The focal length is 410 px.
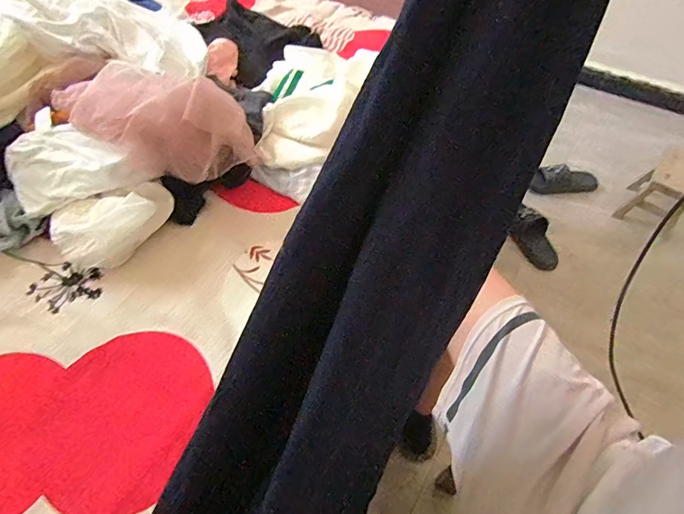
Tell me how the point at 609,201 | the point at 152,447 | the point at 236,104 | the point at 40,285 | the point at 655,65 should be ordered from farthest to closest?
the point at 655,65, the point at 609,201, the point at 236,104, the point at 40,285, the point at 152,447

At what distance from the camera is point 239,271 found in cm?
65.9

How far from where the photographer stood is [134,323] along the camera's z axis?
584 mm

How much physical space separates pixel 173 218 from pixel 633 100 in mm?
2094

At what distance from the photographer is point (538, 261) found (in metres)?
1.296

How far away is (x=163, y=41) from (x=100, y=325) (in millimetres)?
590

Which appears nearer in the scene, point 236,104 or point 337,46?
point 236,104

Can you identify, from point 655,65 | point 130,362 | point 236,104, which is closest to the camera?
point 130,362

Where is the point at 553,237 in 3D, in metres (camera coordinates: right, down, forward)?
(0.717, -0.068, 1.398)

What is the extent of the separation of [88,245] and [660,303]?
1.478 metres

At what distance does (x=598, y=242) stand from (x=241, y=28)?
1295 mm

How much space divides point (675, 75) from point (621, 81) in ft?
0.631

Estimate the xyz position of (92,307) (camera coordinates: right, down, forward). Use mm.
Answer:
(-364, 74, 600)

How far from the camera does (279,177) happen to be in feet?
2.535

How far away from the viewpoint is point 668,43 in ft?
5.290

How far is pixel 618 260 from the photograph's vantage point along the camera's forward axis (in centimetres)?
134.7

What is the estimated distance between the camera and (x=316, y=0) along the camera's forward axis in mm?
1253

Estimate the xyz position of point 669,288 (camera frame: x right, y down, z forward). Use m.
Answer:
(1.016, 0.099, 1.277)

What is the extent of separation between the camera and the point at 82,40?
75.6 cm

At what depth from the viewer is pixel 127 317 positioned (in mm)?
590

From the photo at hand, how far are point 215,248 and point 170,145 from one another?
0.581ft

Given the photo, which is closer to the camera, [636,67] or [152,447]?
[152,447]

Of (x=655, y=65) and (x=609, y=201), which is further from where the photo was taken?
(x=655, y=65)
